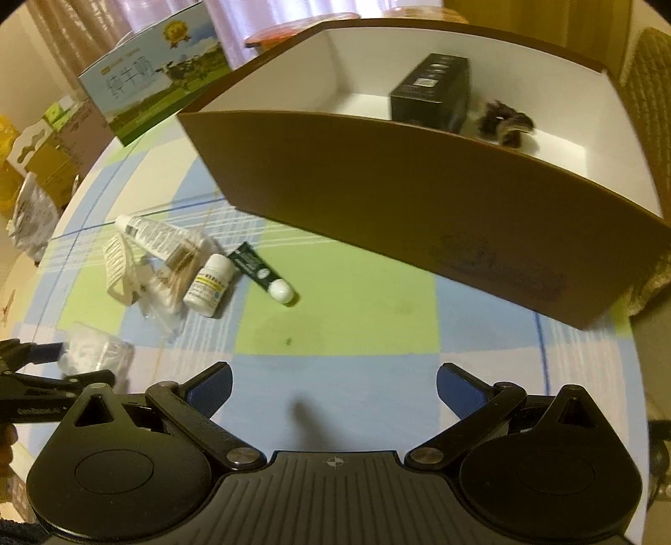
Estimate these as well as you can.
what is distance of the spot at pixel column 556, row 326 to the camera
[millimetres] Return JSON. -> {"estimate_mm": 176}
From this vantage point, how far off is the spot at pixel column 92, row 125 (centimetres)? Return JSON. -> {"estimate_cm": 90.0}
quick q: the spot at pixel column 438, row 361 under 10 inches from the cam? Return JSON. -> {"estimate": true}
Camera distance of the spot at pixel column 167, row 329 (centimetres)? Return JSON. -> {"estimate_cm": 24.3}
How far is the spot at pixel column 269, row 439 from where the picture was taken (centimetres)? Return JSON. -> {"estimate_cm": 18.2}
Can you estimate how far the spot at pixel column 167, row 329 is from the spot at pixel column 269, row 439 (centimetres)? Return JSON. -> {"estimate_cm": 13.5}
